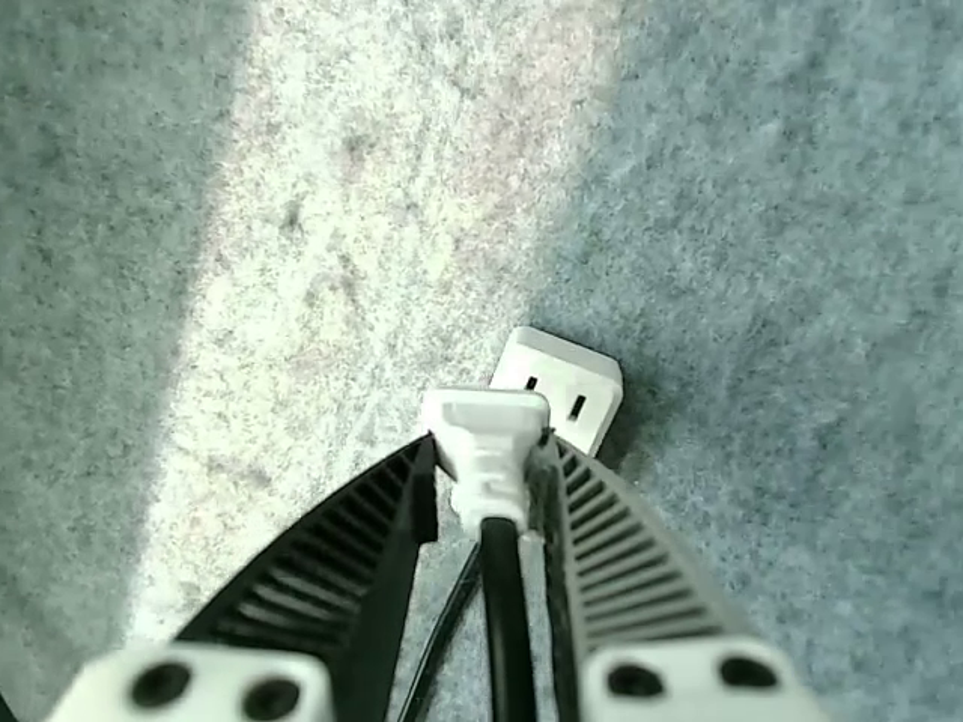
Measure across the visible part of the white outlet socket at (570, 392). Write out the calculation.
Actual size ~ 2.9 cm
Opposite edges: (500, 358), (614, 413)
Apparent size = sqrt((614 - 500)**2 + (413 - 358)**2) = 127 px
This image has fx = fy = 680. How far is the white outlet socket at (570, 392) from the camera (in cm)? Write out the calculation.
Depth = focal length * actual size / apparent size = 680 * 2.9 / 127 = 15.5 cm
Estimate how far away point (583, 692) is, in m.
0.07
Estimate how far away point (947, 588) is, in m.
0.17
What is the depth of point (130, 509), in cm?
20.8
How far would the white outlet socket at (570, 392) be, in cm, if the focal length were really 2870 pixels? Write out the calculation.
Depth = focal length * actual size / apparent size = 2870 * 2.9 / 127 = 65.5 cm
